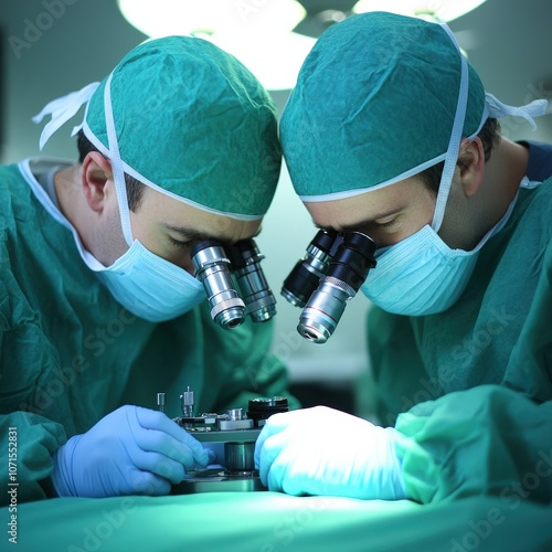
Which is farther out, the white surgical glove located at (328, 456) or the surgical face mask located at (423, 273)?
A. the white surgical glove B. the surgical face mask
B
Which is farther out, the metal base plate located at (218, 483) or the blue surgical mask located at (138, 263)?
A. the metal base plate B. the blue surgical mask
B
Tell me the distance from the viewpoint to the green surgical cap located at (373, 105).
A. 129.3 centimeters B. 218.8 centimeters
A
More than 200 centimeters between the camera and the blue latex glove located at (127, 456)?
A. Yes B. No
B
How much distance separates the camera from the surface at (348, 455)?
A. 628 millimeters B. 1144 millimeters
B
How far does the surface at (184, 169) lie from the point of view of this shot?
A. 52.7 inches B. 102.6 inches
A
